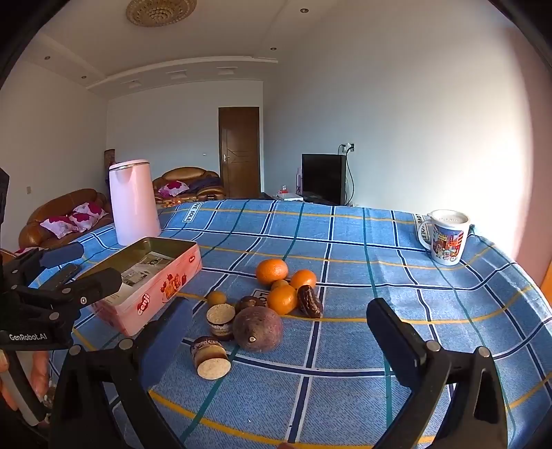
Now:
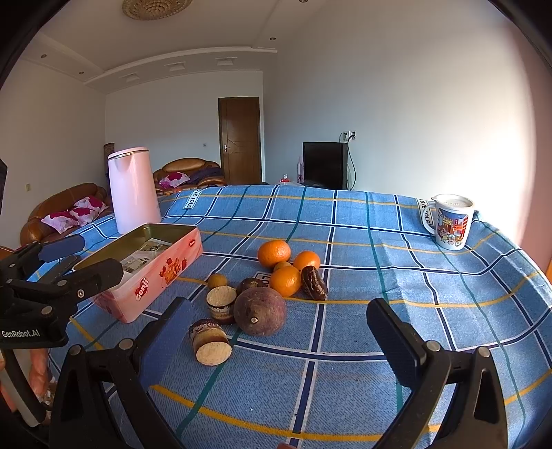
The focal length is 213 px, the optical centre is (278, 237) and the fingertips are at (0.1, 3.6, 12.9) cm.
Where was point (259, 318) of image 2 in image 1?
[257, 337]
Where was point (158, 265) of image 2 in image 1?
[159, 281]
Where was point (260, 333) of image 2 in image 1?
[258, 350]
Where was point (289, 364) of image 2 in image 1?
[285, 379]
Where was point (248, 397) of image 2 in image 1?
[247, 409]
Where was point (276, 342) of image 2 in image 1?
[273, 358]
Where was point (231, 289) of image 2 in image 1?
[230, 307]
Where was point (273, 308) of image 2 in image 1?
[270, 327]
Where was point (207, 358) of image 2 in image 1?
[207, 372]
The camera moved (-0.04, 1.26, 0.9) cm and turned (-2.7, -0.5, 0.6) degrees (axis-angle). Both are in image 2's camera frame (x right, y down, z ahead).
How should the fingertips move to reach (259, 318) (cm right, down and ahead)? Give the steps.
Match in image 1: (257, 337)
Lens distortion: small
Without the rotation = (257, 337) rotated by (2.7, 0.5, -0.6) degrees = (260, 325)
Shift in y = 325 − 318 = 7 px, too small to triangulate
Estimated depth ≈ 17.4 cm
Right of the camera ≈ -1.6 cm
Down from the camera ≈ 6.9 cm
Offset = (right, down, depth) − fingertips = (-1.6, 6.9, 17.4) − (0.1, 3.6, 12.9) = (-1.7, 3.3, 4.5) cm
Between the fingers? no
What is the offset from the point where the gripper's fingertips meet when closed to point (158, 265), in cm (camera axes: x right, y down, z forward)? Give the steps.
Match in image 1: (159, 281)
Lens distortion: too large to triangulate
Estimated depth ≈ 24.9 cm
Right of the camera ≈ -15.9 cm
Down from the camera ≈ 3.7 cm
Offset = (right, down, depth) − fingertips = (-15.9, 3.7, 24.9) − (0.1, 3.6, 12.9) = (-16.0, 0.1, 12.0) cm
Between the fingers? no
